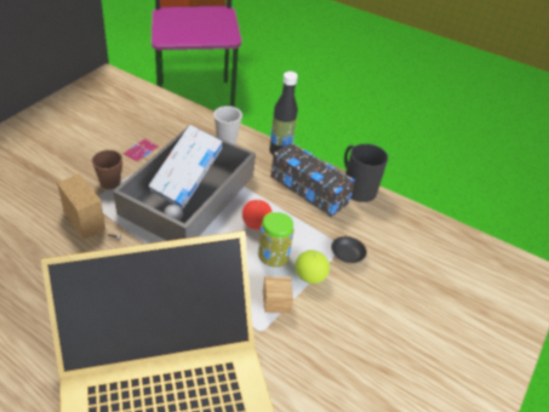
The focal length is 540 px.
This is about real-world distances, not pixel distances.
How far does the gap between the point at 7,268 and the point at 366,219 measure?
31.99 inches

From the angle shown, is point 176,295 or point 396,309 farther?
point 396,309

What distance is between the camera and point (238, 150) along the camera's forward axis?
4.367 ft

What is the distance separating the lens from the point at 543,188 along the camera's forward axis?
2724mm

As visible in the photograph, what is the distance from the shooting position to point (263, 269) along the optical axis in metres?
1.16

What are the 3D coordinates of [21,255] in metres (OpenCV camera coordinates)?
(-0.550, 0.109, 1.113)

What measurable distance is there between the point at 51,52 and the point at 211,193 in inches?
26.24

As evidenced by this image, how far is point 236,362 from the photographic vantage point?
3.247 feet

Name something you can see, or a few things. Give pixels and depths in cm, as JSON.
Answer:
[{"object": "cube", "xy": [278, 295], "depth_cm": 105.6}, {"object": "cup", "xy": [108, 161], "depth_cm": 129.0}, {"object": "laptop", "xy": [160, 361], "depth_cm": 97.0}, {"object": "jar", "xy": [275, 239], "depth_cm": 110.3}]

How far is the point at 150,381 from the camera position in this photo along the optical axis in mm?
942

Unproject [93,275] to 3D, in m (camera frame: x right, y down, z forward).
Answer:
(-0.311, 0.122, 0.903)

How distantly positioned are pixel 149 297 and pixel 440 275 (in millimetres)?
624

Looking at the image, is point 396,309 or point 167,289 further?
point 396,309

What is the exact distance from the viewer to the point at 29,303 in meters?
1.03

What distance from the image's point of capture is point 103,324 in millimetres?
925

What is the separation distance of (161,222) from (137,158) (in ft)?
0.98

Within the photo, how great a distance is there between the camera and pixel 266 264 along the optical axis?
1162 millimetres
